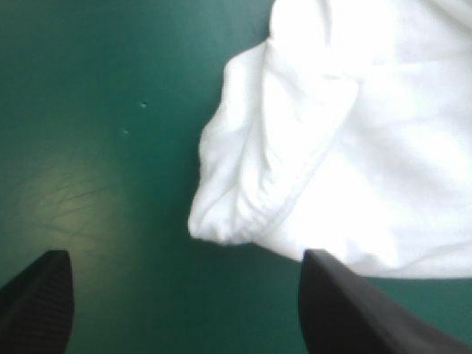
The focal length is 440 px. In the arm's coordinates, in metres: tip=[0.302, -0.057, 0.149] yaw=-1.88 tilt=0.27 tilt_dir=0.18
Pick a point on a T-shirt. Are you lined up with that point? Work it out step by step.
T-shirt: pixel (330, 144)
Where the gripper would land: (206, 226)
Gap right in the picture ≈ 0.048 m
Gap up in the picture ≈ 0.032 m
Picture right, in the arm's axes = (cos(yaw), sin(yaw)) = (cos(-1.88), sin(-1.88)) = (-0.304, -0.953)
Picture up, in the arm's axes = (-sin(yaw), cos(yaw)) = (0.953, -0.304)
Move = gap right × picture right + gap up × picture up = 0.048 × (-0.304, -0.953) + 0.032 × (0.953, -0.304) = (0.016, -0.055) m
Goal = tip + move = (0.302, -0.057) + (0.016, -0.055) = (0.318, -0.112) m
Distance to move = √(0.016² + (-0.055)²) = 0.057 m
Lined up (within 0.02 m)? 0.057 ≥ 0.02, so no
